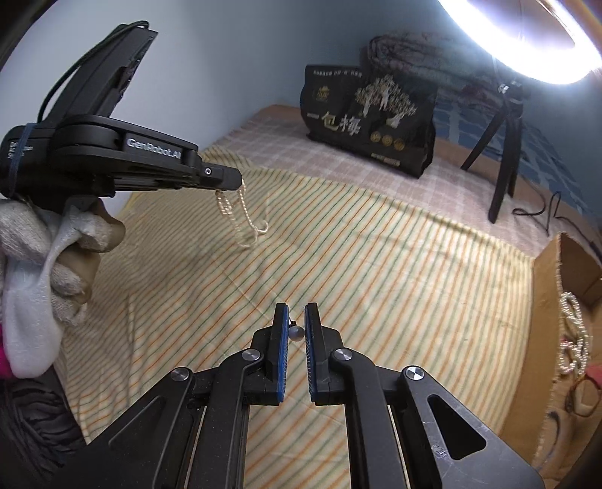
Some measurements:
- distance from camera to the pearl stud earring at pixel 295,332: 0.125 metres
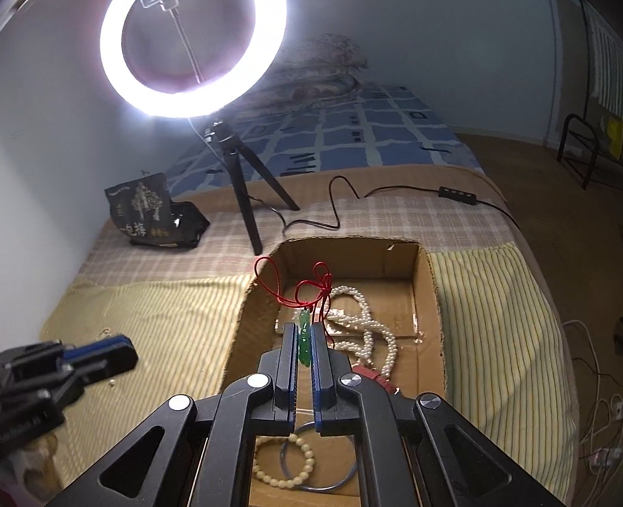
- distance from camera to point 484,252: 0.284 metres
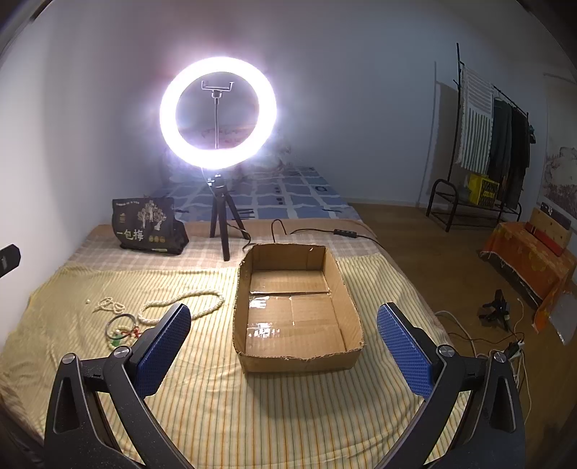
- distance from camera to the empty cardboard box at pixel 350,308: 0.316 metres
